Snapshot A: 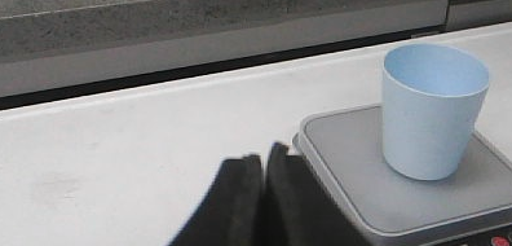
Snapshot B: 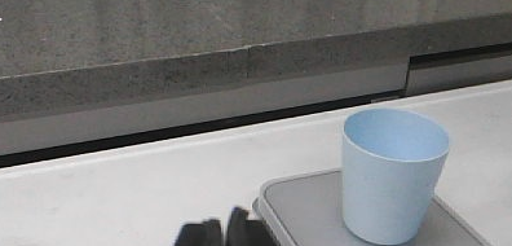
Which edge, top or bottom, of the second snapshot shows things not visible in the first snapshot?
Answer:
top
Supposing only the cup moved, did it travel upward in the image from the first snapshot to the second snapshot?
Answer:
no
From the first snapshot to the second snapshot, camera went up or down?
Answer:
up
